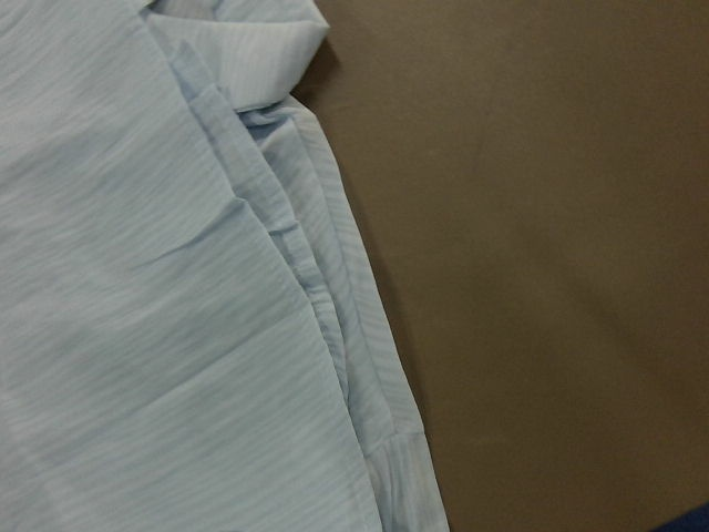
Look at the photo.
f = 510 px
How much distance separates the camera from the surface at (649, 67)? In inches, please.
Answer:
7.9 in.
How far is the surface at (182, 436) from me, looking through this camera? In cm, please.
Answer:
23.2 cm.
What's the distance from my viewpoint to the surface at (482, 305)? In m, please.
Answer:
0.206 m.
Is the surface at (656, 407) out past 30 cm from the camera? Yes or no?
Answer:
No.
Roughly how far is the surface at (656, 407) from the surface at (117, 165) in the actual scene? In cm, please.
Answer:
26.2 cm.
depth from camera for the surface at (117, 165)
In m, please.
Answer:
0.260 m.
